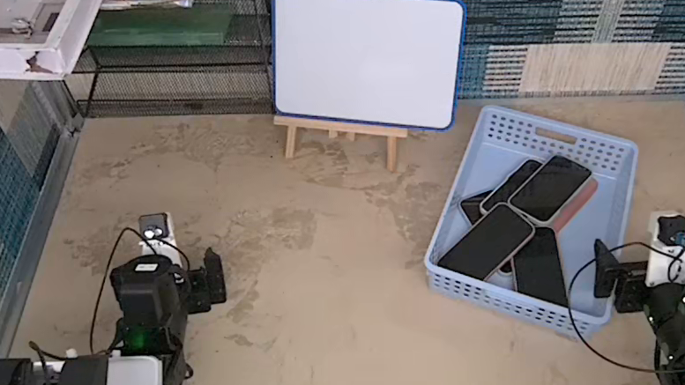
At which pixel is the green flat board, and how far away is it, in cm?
(199, 25), 108.6 cm
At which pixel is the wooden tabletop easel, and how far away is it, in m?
(391, 136), 1.090 m
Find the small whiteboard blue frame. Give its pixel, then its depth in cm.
(390, 42), 139.2 cm
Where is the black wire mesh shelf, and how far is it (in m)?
(211, 57), 1.170 m
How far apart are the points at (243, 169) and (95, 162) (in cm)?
25.6
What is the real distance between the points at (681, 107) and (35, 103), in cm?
116.1
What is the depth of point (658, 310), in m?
0.806
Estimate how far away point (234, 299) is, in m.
0.985
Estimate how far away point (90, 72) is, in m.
1.178
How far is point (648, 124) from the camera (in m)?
1.205
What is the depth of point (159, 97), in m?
1.237
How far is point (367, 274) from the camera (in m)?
1.005
